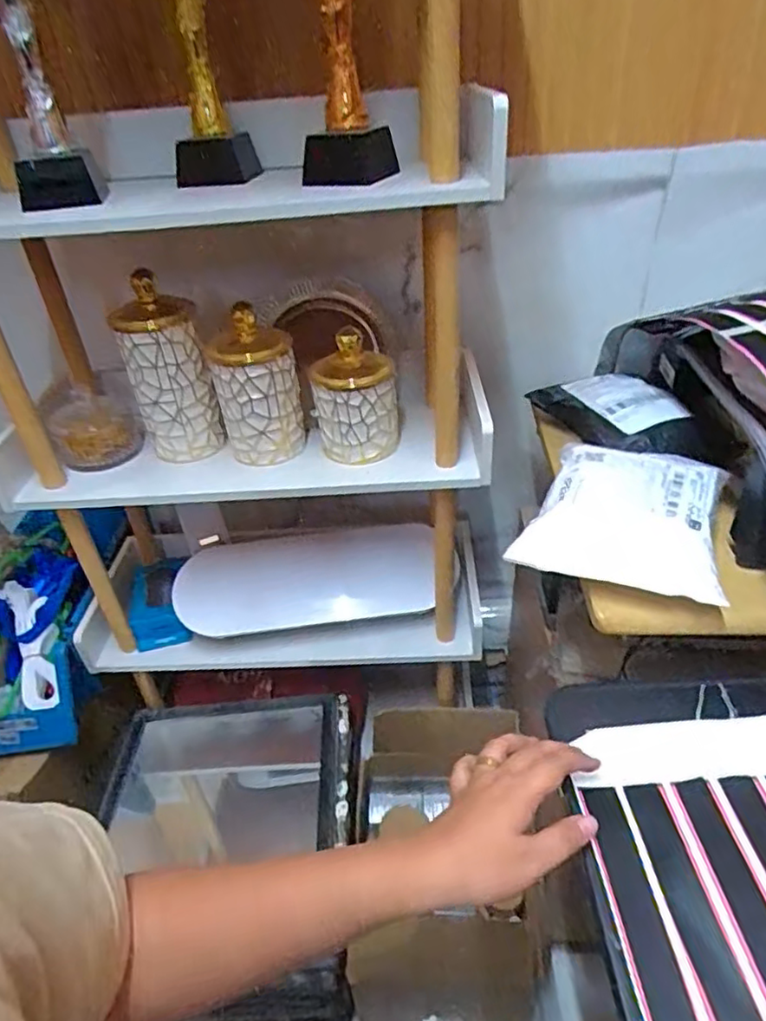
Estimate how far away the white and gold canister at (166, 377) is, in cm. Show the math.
Endpoints: (135, 269), (201, 459)
True size: about 24.9 cm
Size in pixels = sqrt((201 - 135)^2 + (459 - 269)^2) = 201 px
Focal length: about 620 px
Depth = focal length * true size / size in pixels = 620 * 24.9 / 201 = 76.8 cm
